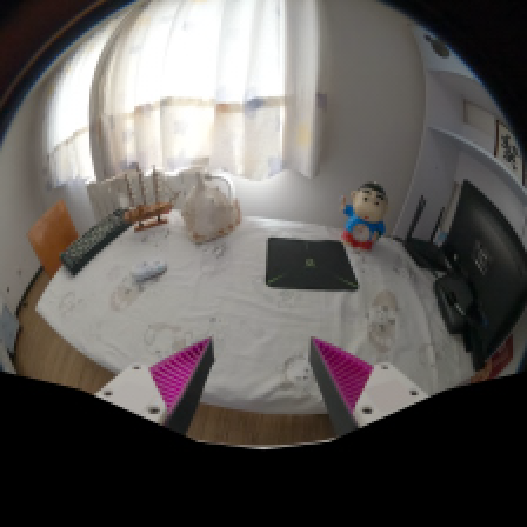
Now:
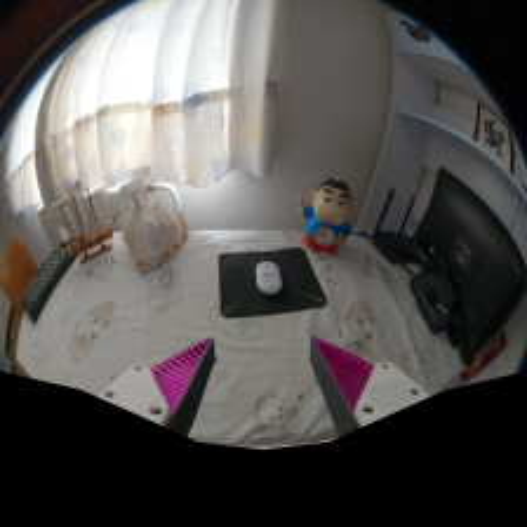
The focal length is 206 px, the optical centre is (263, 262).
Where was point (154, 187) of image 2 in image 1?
[211, 176]
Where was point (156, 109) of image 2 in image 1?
[219, 107]
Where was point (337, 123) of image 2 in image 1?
[378, 135]
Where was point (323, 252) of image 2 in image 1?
[359, 248]
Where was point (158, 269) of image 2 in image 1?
[212, 242]
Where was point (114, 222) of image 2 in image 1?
[173, 199]
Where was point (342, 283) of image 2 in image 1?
[373, 275]
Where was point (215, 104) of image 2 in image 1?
[272, 109]
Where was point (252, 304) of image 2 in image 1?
[294, 279]
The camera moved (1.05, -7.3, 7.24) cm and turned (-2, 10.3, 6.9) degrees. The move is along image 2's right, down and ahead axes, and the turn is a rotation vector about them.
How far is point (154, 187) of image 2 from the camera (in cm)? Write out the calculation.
In image 1: (211, 176)
Lens distortion: too large to triangulate
Estimated depth ≈ 68.5 cm
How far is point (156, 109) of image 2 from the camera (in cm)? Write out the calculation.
In image 1: (219, 107)
Lens distortion: too large to triangulate
Estimated depth ≈ 44.7 cm
